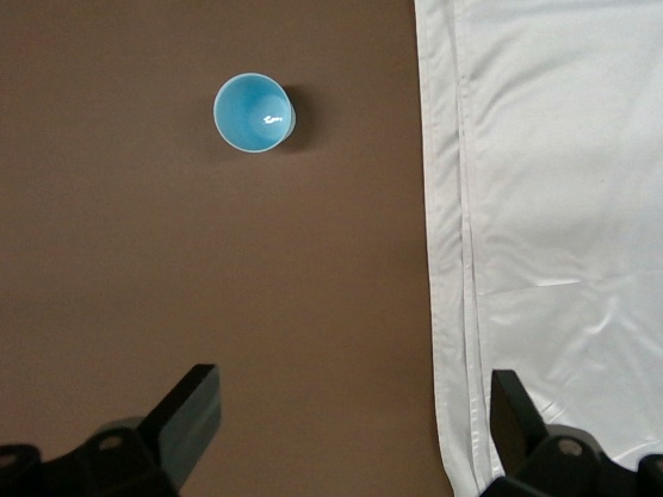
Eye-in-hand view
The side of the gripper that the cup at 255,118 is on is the left.
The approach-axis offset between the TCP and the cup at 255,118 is 370 mm.
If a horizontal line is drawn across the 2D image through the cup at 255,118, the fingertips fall below it.
